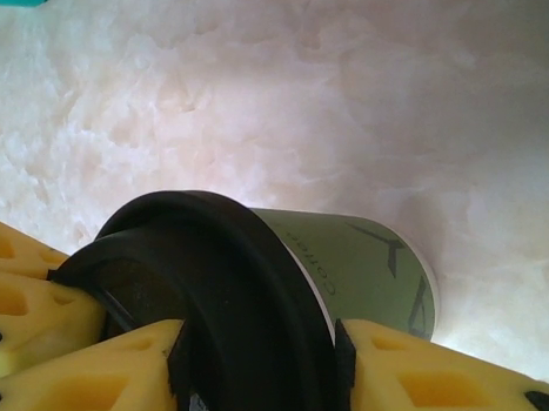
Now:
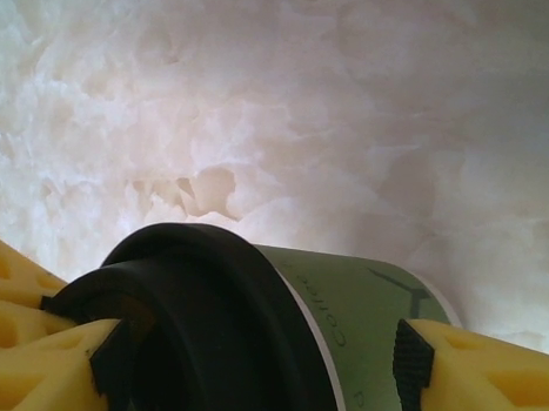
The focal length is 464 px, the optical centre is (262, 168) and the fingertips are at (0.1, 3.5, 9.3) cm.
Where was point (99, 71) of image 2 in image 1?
[124, 120]
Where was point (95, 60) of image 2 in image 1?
[120, 110]
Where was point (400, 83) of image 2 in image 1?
[402, 126]
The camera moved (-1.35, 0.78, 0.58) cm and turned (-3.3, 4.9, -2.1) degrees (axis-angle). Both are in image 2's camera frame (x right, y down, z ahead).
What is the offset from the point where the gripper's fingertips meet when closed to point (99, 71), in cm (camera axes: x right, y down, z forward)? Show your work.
Same point in image 1: (124, 120)
Lens distortion: small
With the camera's turn undone = (124, 120) rotated by (3.3, -4.9, 2.1) degrees = (81, 85)
Disparity in x = 81 - 99 = -18 px
Pixels from centre = 81 - 262 = -181 px
Depth = (focal length * move right - pixels from centre * move ahead) / disparity = (464 * (-1.35) - (-181) * 0.58) / (-18) = (-626.4 - (-104.98)) / (-18) = -521.42 / (-18) = 29.0 cm
Right of the camera = (x - centre x) * depth / focal length = (99 - 262) * 29.0 / 464 = -10.2 cm
Down from the camera = (y - centre y) * depth / focal length = (71 - 168) * 29.0 / 464 = -6.1 cm
Offset = (right, down, depth) - fingertips = (-10.2, -6.1, 29.0) - (0.1, 3.5, 9.3) = (-10.3, -9.6, 19.7) cm
If I closed now, would that point be between the fingertips? no
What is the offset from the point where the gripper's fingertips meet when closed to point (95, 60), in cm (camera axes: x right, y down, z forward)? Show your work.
Same point in image 1: (120, 110)
Lens distortion: small
With the camera's turn undone = (120, 110) rotated by (3.3, -4.9, 2.1) degrees = (77, 74)
Disparity in x = 77 - 95 = -18 px
Pixels from centre = 77 - 262 = -185 px
Depth = (focal length * move right - pixels from centre * move ahead) / disparity = (464 * (-1.35) - (-185) * 0.58) / (-18) = (-626.4 - (-107.3)) / (-18) = -519.1 / (-18) = 28.8 cm
Right of the camera = (x - centre x) * depth / focal length = (95 - 262) * 28.8 / 464 = -10.4 cm
Down from the camera = (y - centre y) * depth / focal length = (60 - 168) * 28.8 / 464 = -6.7 cm
Offset = (right, down, depth) - fingertips = (-10.4, -6.7, 28.8) - (0.1, 3.5, 9.3) = (-10.5, -10.2, 19.5) cm
If I closed now, would that point be between the fingertips? no
